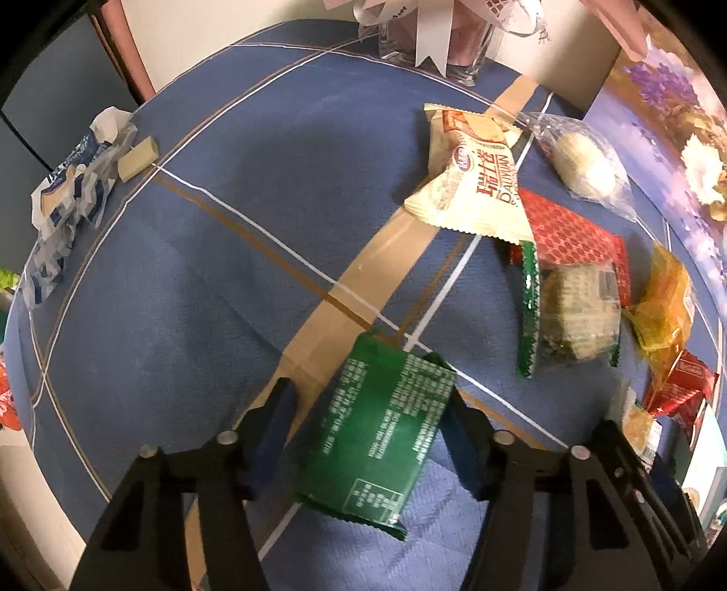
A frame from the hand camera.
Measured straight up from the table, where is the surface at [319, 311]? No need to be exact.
0.00 m
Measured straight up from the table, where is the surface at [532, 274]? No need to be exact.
0.02 m
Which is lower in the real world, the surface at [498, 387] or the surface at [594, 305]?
the surface at [498, 387]
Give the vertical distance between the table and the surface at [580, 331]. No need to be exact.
0.02 m
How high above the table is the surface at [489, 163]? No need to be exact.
0.03 m
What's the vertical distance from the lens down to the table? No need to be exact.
0.13 m
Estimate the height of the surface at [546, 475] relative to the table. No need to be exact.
0.06 m
